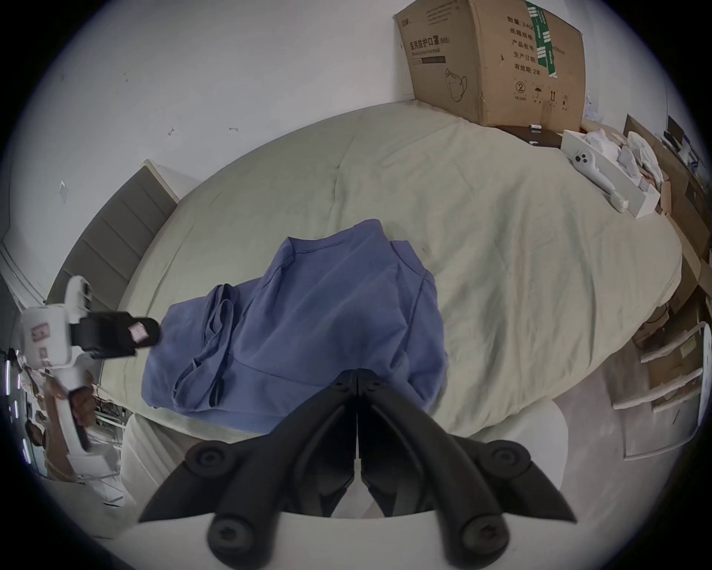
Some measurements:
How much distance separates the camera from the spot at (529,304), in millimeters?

around 158 millimeters

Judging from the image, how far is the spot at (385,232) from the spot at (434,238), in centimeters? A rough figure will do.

around 6 centimeters

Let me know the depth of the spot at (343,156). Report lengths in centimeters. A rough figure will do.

around 43 centimeters

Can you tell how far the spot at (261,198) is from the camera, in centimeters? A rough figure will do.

around 43 centimeters

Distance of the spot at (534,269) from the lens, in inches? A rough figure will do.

around 7 inches

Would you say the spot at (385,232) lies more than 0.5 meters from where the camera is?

no

